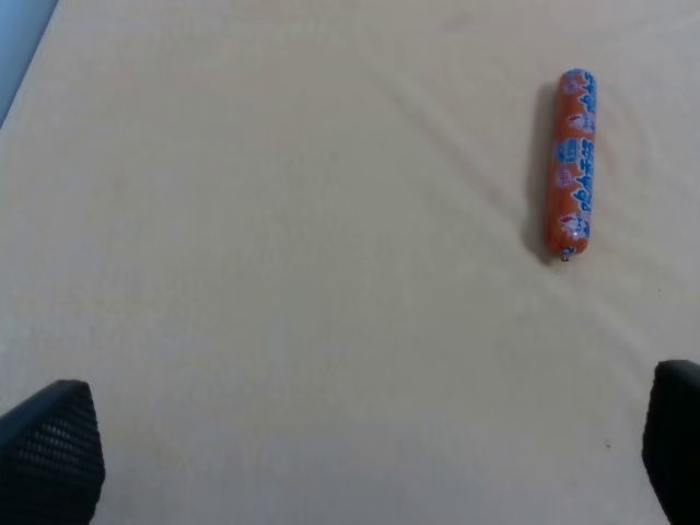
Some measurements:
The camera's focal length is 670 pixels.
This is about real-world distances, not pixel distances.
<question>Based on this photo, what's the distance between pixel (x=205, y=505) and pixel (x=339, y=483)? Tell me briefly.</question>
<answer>approx 0.070 meters</answer>
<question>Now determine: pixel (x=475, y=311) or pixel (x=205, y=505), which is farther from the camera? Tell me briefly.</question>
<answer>Looks like pixel (x=475, y=311).</answer>
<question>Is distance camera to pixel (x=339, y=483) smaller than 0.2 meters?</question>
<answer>no</answer>
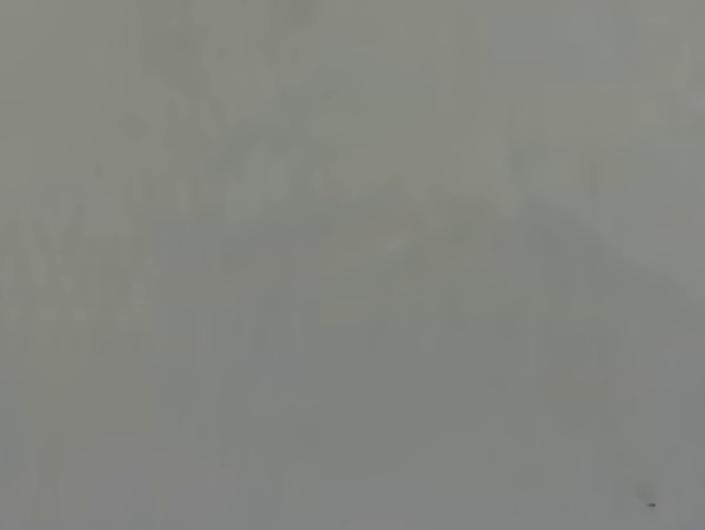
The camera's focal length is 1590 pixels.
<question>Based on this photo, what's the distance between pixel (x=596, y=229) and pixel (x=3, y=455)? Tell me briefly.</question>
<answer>approx 0.162 meters</answer>
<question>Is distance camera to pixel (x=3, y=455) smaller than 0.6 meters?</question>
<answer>yes</answer>
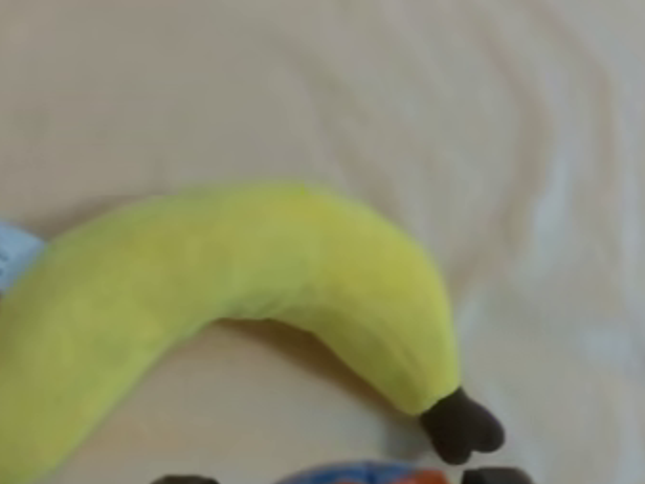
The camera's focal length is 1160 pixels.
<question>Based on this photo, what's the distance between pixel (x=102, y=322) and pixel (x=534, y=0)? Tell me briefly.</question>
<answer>approx 0.265 meters</answer>
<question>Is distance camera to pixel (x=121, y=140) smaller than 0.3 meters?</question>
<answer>no</answer>
